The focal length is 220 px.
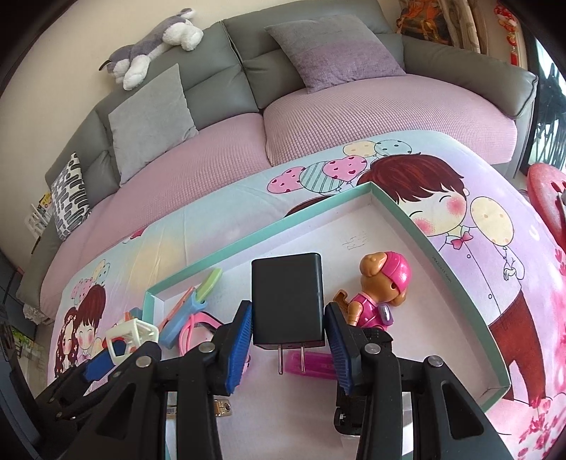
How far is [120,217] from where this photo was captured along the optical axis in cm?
49.1

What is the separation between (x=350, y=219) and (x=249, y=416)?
0.210 metres

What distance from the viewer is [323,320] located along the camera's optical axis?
108 millimetres

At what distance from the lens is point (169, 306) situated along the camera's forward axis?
9.11 inches

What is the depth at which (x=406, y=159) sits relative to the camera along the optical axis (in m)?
0.243

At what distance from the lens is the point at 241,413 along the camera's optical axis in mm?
141

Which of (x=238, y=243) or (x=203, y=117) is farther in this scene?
(x=203, y=117)

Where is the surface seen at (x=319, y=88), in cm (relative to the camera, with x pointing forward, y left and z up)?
(55.0, -10.5, 51.7)

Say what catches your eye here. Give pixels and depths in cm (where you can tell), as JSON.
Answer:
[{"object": "black charger plug", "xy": [287, 297], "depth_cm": 11.4}, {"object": "red stool", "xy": [548, 198]}, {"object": "plush dog", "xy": [156, 46]}]

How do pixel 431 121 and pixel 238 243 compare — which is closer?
pixel 238 243

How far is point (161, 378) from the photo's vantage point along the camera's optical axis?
2.40 inches

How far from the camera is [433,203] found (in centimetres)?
19.2

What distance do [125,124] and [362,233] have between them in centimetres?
95.4

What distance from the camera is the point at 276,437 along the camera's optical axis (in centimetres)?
12.2

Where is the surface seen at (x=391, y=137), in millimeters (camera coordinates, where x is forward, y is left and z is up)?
(290, -170, 182)

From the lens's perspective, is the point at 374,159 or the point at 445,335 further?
the point at 374,159

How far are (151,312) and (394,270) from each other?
253 mm

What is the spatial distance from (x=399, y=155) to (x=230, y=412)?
0.354 metres
